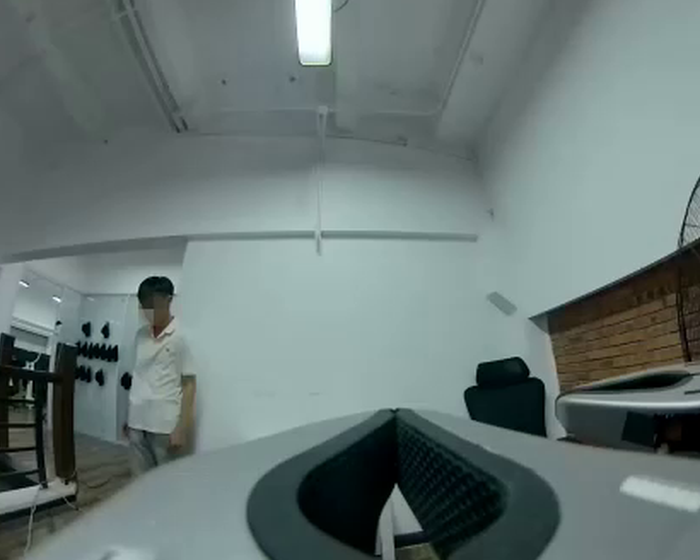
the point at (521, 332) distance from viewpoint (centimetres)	153.5
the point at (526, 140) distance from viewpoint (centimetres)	148.2
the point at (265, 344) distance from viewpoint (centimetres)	163.8
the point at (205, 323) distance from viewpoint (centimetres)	168.2
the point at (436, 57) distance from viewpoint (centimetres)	163.2
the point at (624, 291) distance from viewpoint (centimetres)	88.6
